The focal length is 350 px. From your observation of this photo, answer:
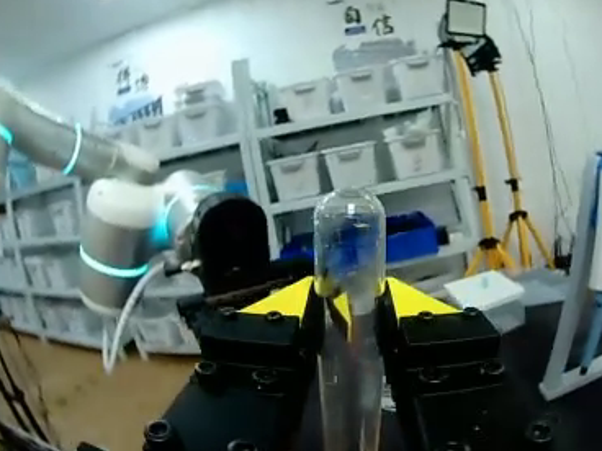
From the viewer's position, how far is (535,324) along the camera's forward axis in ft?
1.46

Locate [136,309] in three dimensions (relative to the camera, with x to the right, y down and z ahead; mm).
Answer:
(-1269, 693, 2406)

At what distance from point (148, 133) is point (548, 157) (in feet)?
9.26

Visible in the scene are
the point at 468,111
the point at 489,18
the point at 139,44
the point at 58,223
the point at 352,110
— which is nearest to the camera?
the point at 468,111

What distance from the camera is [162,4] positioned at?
2187 millimetres

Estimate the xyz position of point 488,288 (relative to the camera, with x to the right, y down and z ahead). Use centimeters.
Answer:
(30.0, 11.6, 50.5)

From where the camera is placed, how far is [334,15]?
2.16 m

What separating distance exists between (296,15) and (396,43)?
0.78 metres

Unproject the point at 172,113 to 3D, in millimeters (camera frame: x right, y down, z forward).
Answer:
(-836, -669, 2012)

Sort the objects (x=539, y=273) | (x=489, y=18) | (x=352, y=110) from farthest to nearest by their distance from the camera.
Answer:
(x=489, y=18)
(x=352, y=110)
(x=539, y=273)

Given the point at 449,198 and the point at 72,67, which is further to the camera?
the point at 72,67

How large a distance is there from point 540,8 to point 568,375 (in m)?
2.88

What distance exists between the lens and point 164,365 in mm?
2175

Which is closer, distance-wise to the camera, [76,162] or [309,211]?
[76,162]

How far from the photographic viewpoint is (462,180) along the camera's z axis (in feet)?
6.76

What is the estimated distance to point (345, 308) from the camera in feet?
0.37

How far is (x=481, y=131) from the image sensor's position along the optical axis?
2071 mm

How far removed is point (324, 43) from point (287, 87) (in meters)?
0.64

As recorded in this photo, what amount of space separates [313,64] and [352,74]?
0.63 m

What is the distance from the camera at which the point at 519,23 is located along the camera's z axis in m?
1.90

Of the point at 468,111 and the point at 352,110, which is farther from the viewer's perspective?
the point at 352,110

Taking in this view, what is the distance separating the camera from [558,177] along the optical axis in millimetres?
2041

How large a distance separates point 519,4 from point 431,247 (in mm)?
2063
